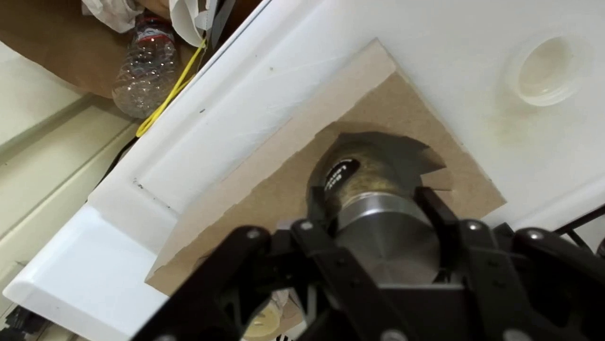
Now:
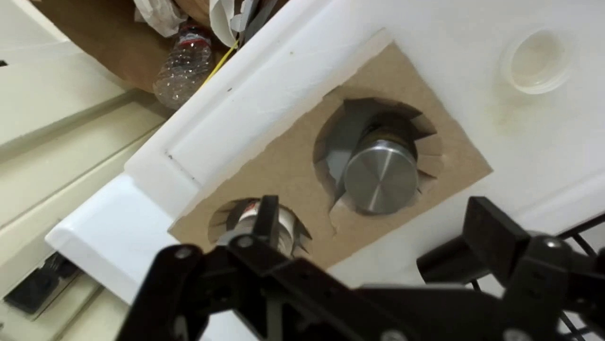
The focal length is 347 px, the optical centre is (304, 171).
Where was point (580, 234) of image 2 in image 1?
[575, 229]
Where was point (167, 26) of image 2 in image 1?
[121, 20]
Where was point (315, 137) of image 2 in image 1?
[309, 177]
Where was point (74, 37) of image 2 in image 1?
[11, 42]
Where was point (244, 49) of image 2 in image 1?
[216, 66]
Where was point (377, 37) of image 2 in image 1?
[371, 51]
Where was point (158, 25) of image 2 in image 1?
[110, 21]
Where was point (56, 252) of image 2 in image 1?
[18, 306]
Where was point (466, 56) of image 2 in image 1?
[467, 65]
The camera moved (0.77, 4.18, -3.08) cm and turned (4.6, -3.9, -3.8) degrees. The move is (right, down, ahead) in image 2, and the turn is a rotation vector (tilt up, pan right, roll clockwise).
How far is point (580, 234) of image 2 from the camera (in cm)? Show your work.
In image 1: (575, 229)
Lens distortion: small
Without the rotation = (575, 229) rotated by (-4.6, 3.9, 3.8) degrees = (615, 283)
Parallax in y = 283 - 234 = 49 px
Pixels from centre = 283 - 171 = 112 px
Depth = (focal length × move down - pixels from centre × move ahead) / parallax = (347 × 4.18 - 112 × (-3.08)) / 49 = (1450.46 - (-344.96)) / 49 = 1795.42 / 49 = 36.6 cm
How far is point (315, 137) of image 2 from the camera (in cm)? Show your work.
In image 1: (309, 177)
Lens distortion: small
Without the rotation = (309, 177) rotated by (-4.6, 3.9, 3.8) degrees = (331, 206)
Parallax in y = 206 - 137 = 69 px
Pixels from centre = 206 - 171 = 35 px
Depth = (focal length × move down - pixels from centre × move ahead) / parallax = (347 × 4.18 - 35 × (-3.08)) / 69 = (1450.46 - (-107.8)) / 69 = 1558.26 / 69 = 22.6 cm
